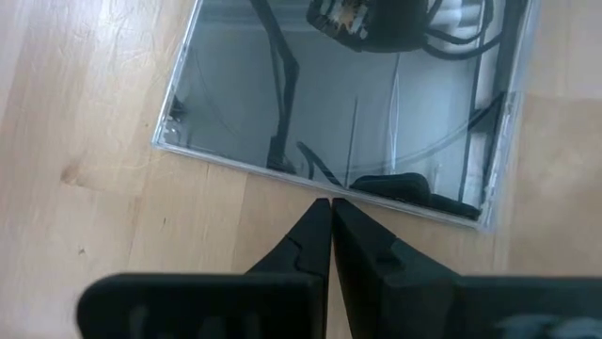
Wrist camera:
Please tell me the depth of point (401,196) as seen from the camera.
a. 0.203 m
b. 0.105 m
b
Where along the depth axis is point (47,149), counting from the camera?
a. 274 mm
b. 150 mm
b
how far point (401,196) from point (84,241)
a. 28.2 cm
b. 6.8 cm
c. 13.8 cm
c
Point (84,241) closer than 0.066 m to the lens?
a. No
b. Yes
a
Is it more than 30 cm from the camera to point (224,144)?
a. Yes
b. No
b
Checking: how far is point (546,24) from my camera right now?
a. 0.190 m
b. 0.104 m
b
